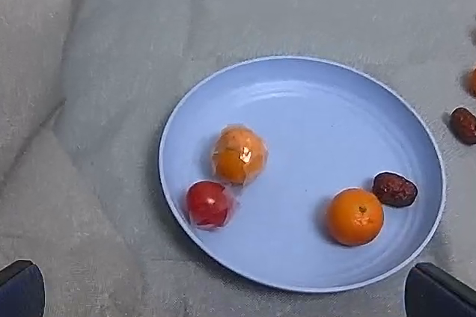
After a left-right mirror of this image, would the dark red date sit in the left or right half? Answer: left
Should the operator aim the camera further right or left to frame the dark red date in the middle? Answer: right
